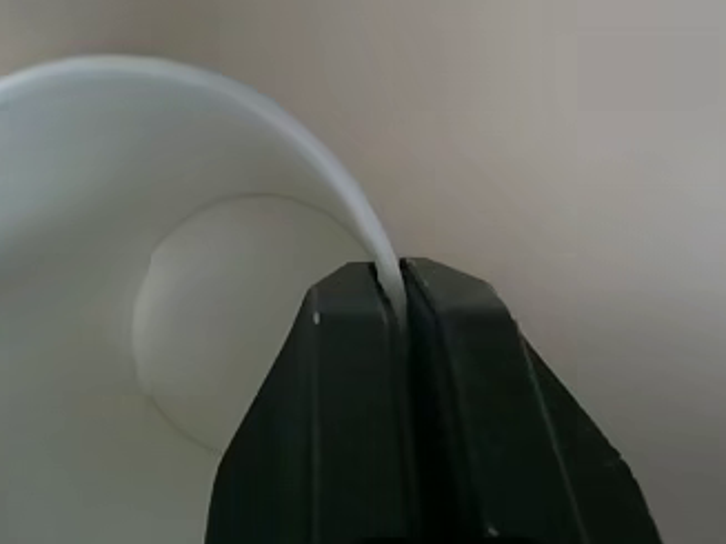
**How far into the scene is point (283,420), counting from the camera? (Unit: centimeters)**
6.9 centimeters

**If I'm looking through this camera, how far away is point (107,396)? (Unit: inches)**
5.9 inches

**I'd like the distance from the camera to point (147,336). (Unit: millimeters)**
161 millimeters

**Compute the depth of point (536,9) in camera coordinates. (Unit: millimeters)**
176 millimeters

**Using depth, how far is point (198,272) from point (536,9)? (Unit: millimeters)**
85 millimeters

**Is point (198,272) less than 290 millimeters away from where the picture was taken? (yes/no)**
yes

